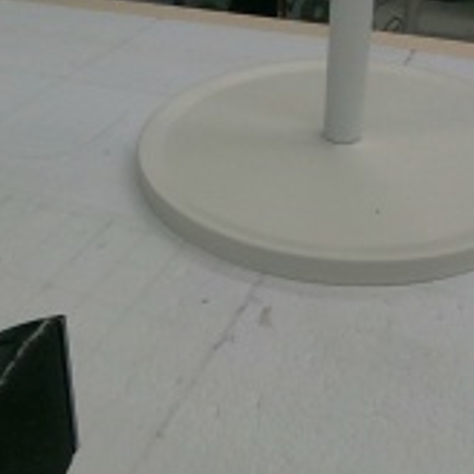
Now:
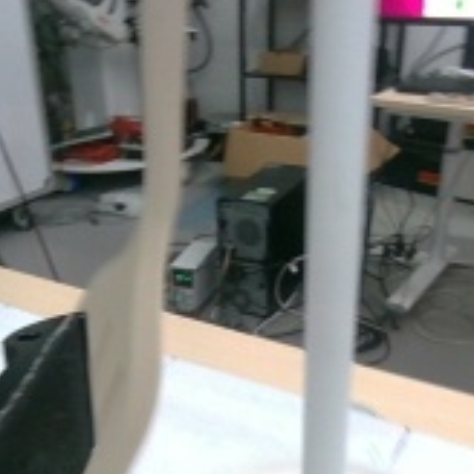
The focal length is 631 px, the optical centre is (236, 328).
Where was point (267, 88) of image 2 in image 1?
out of view
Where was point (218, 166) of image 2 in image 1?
out of view
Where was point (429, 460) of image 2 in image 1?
[438, 68]
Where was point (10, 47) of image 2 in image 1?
out of view
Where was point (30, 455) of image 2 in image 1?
on the gripper
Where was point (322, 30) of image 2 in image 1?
out of view
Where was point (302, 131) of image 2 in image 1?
out of view
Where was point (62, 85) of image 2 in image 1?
out of view
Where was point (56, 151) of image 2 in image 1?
out of view
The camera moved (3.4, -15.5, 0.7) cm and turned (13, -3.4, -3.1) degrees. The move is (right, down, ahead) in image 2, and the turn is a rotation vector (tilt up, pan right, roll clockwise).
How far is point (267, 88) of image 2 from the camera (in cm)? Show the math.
Match in image 1: out of view, so can't triangulate
Estimated depth: about 338.8 cm
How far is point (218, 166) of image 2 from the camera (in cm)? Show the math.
Match in image 1: out of view, so can't triangulate
Estimated depth: about 335.8 cm
